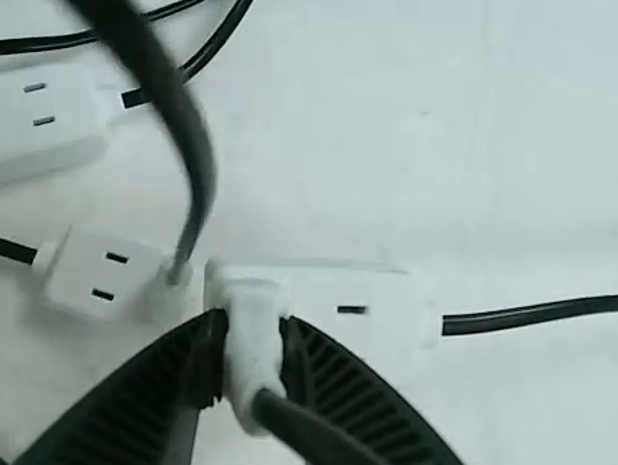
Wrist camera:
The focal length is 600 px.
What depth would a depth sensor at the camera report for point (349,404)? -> 10.3 centimeters
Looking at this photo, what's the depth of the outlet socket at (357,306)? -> 16.3 centimeters
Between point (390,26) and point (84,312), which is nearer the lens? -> point (84,312)
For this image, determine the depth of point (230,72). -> 22.8 centimeters
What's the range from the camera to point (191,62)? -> 22.4 centimeters
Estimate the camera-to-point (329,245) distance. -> 21.9 centimeters
